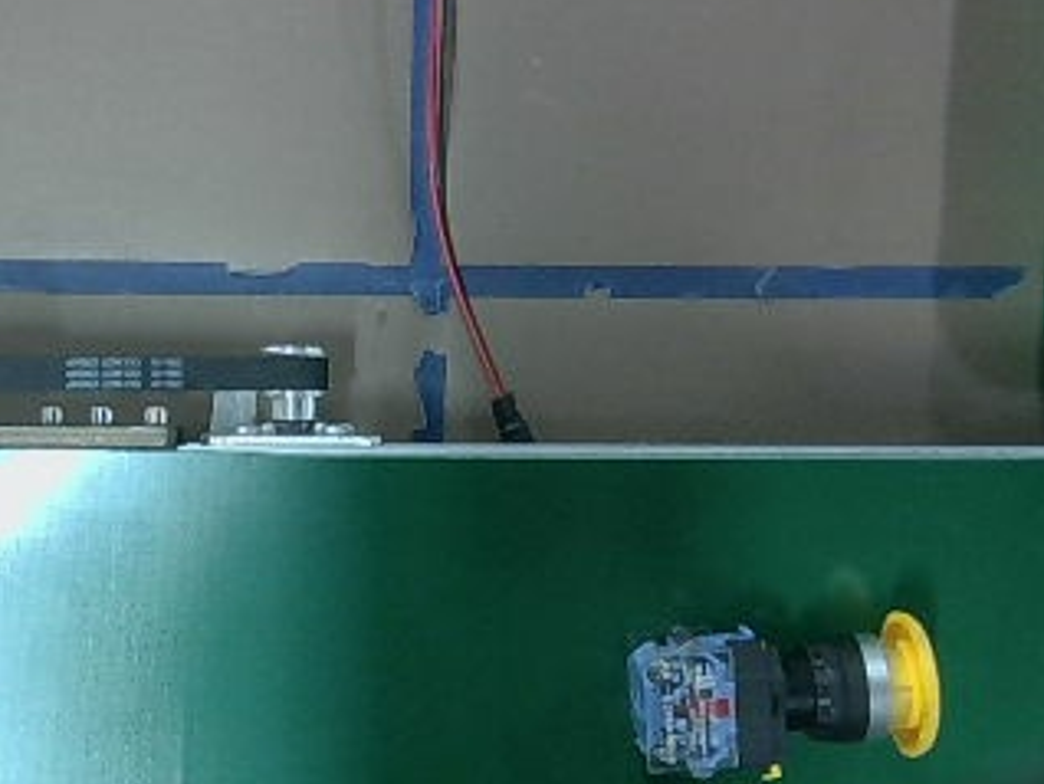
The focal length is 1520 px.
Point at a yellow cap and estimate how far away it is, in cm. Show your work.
Pixel: (917, 690)
Edges: (905, 613), (920, 757)
Size in pixels = sqrt((920 - 905)**2 + (757 - 613)**2) = 145 px
True size ~ 3.9 cm
Depth = focal length * true size / size in pixels = 1520 * 3.9 / 145 = 40.9 cm
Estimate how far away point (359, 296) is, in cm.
47.5
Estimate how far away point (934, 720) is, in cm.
40.5
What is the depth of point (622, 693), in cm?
42.3
